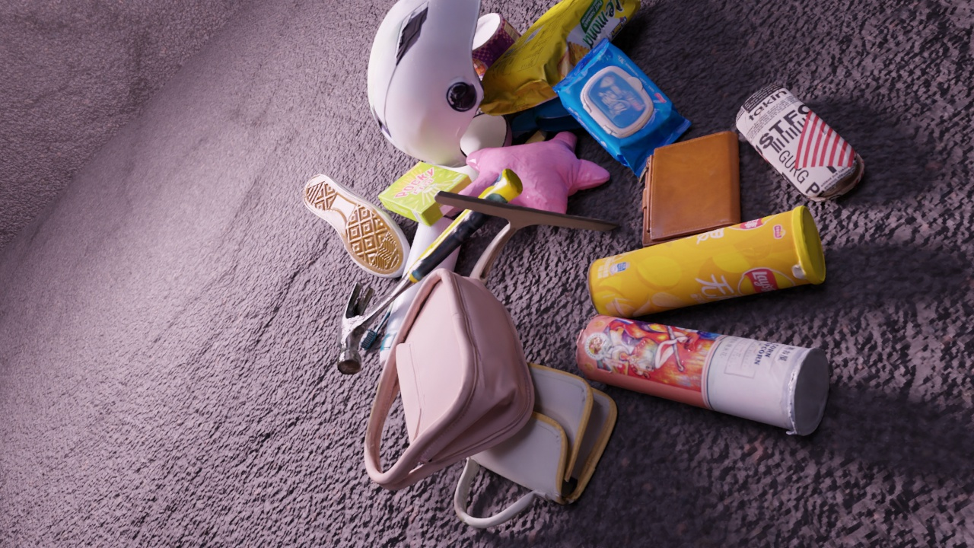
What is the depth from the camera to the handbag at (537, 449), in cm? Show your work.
Edge pixels: (580, 376), (482, 529)
Actual size parallel to the image plane ~ 18.5 cm
Size in pixels = sqrt((580 - 482)**2 + (529 - 376)**2) = 182 px
Focal length ~ 700 px
Depth = focal length * actual size / size in pixels = 700 * 18.5 / 182 = 71.2 cm
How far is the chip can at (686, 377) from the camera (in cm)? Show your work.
Edge pixels: (575, 353), (829, 393)
Actual size parallel to the image plane ~ 23.1 cm
Size in pixels = sqrt((829 - 575)**2 + (393 - 353)**2) = 257 px
Depth = focal length * actual size / size in pixels = 700 * 23.1 / 257 = 62.9 cm
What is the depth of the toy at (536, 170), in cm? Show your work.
Edge pixels: (468, 154), (608, 180)
Actual size parallel to the image plane ~ 18.0 cm
Size in pixels = sqrt((608 - 468)**2 + (180 - 154)**2) = 142 px
Depth = focal length * actual size / size in pixels = 700 * 18.0 / 142 = 88.7 cm
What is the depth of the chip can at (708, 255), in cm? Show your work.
Edge pixels: (590, 298), (820, 240)
Actual size parallel to the image plane ~ 23.1 cm
Size in pixels = sqrt((820 - 590)**2 + (298 - 240)**2) = 237 px
Depth = focal length * actual size / size in pixels = 700 * 23.1 / 237 = 68.2 cm
